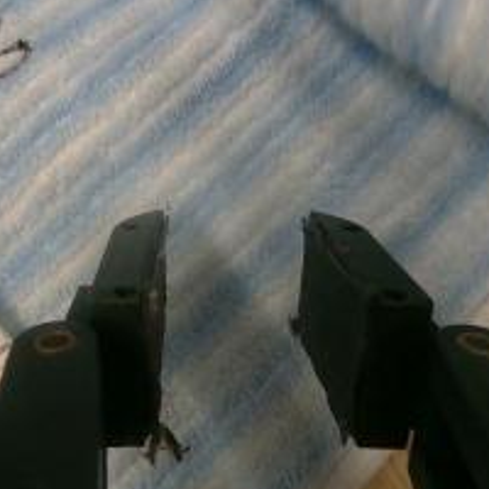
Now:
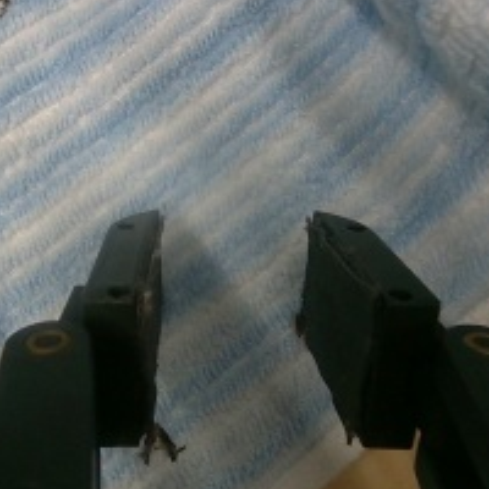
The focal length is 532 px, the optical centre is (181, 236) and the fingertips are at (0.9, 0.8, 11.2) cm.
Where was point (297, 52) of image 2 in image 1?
[309, 72]
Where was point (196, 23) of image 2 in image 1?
[215, 50]
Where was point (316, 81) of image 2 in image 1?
[330, 97]
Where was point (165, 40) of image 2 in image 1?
[185, 66]
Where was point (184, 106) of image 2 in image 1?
[208, 129]
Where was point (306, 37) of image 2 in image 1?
[317, 58]
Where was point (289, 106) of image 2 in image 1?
[306, 120]
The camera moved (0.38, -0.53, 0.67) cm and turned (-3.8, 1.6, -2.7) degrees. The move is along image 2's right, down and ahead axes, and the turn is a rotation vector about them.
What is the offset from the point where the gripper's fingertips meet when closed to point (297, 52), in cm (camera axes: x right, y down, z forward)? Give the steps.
Same point in image 1: (309, 72)
Lens distortion: small
With the camera's turn undone = (309, 72) rotated by (3.8, -1.6, 2.7) degrees = (305, 40)
Parallax in y = 40 - 52 = -12 px
Pixels from centre = 40 - 236 = -196 px
Depth = (focal length × move down - pixels from centre × move ahead) / parallax = (532 × (-0.53) - (-196) × 0.67) / (-12) = (-281.96 - (-131.32)) / (-12) = -150.64 / (-12) = 12.6 cm
Right of the camera = (x - centre x) × depth / focal length = (297 - 181) × 12.6 / 532 = 2.7 cm
Down from the camera = (y - centre y) × depth / focal length = (52 - 236) × 12.6 / 532 = -4.4 cm
Offset = (right, down, depth) - fingertips = (2.7, -4.4, 12.6) - (0.9, 0.8, 11.2) = (1.8, -5.2, 1.4) cm
Would the fingertips close on that exact spot? no
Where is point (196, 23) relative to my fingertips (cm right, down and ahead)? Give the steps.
Same point in image 1: (215, 50)
Lens distortion: small
With the camera's turn undone = (215, 50) rotated by (3.8, -1.6, 2.7) degrees = (211, 11)
Parallax in x = 211 - 196 = 15 px
Pixels from centre = 211 - 181 = 30 px
Depth = (focal length × move right - pixels from centre × move ahead) / parallax = (532 × 0.38 - 30 × 0.67) / 15 = (202.16 - 20.1) / 15 = 182.06 / 15 = 12.1 cm
Right of the camera = (x - centre x) × depth / focal length = (196 - 181) × 12.1 / 532 = 0.3 cm
Down from the camera = (y - centre y) × depth / focal length = (23 - 236) × 12.1 / 532 = -4.8 cm
Offset = (right, down, depth) - fingertips = (0.3, -4.8, 12.1) - (0.9, 0.8, 11.2) = (-0.6, -5.6, 0.9) cm
Would the fingertips close on that exact spot? no
